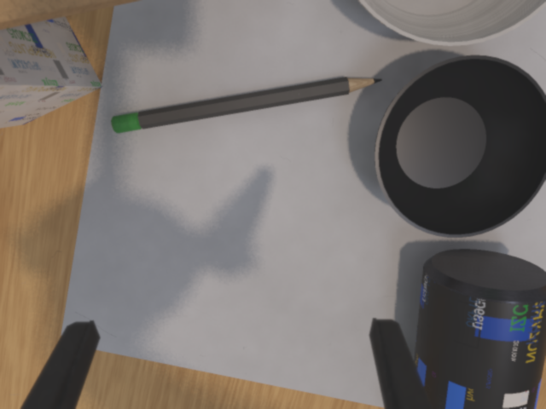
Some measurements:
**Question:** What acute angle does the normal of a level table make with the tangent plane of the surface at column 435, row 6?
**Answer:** 90°

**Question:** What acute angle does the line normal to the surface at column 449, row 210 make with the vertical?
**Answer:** 55°

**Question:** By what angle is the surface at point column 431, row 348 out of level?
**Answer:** 71°

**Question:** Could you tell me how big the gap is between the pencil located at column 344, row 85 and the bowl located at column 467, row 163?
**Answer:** 0.019m

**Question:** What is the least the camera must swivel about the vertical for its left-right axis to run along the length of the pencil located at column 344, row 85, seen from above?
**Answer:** 9°

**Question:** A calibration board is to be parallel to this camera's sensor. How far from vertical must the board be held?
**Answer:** 75°

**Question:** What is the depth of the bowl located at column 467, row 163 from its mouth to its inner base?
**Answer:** 0.030m

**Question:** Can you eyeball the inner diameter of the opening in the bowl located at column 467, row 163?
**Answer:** 0.087m

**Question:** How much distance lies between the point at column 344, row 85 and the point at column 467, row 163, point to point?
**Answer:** 0.083m

